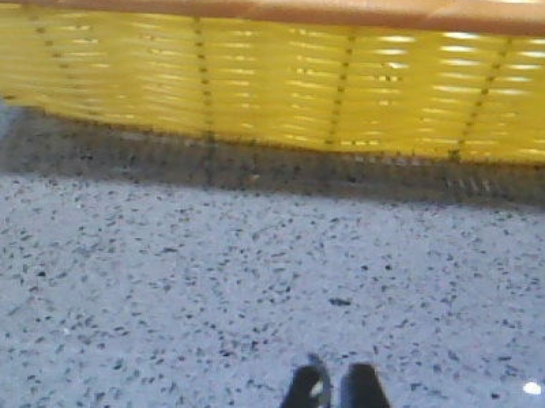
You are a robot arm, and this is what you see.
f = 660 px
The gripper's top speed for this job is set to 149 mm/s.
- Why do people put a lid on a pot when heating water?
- A lid keeps the heat in, so the water boils sooner.
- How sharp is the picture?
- It is rather soft and grainy, with the dark gripper tips at the bottom looking blurry.
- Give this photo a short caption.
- Yellow woven basket on a speckled surface
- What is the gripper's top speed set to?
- 149 mm/s
- Which of these is closer to the viewer: the spot at (525, 231) or the spot at (143, 366)? Tell me briefly.
- The spot at (143, 366), I think.
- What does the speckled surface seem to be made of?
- Stone or terrazzo
